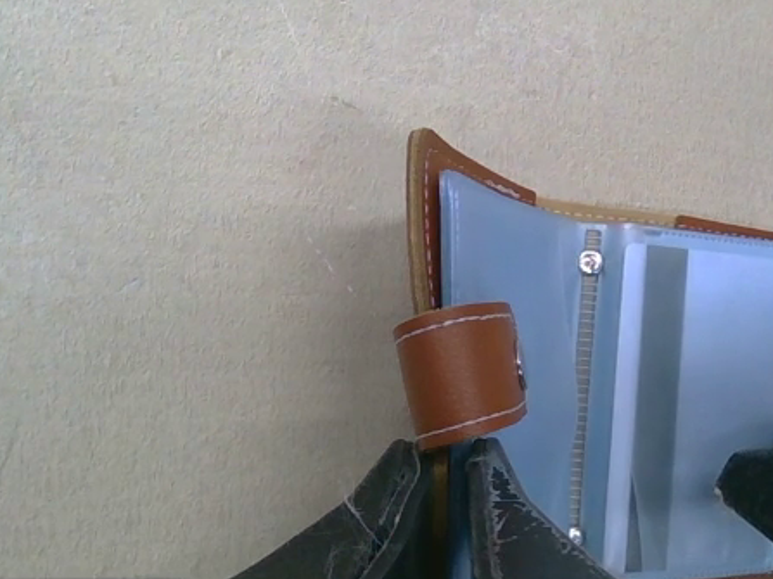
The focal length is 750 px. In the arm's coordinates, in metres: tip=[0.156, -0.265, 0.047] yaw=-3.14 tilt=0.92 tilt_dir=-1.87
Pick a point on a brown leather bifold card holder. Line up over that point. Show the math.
Brown leather bifold card holder: at (613, 343)
Spot straight below the gripper: (401, 438)
Error right in the image: about 0.052 m
Error up in the image: about 0.024 m
Image right, in the arm's axes = (cos(yaw), sin(yaw)) = (cos(-3.14), sin(-3.14)) = (-1.000, -0.002)
Image up, in the arm's axes = (-sin(yaw), cos(yaw)) = (0.002, -1.000)
Move = error right * image right + error up * image up = 0.052 * (-1.000, -0.002) + 0.024 * (0.002, -1.000) = (-0.052, -0.024) m
Goal = tip + move = (0.156, -0.265) + (-0.052, -0.024) = (0.104, -0.289) m
Distance to move = sqrt((-0.052)^2 + (-0.024)^2) = 0.057 m
Already lined up (within 0.02 m)? 0.057 >= 0.02, so no
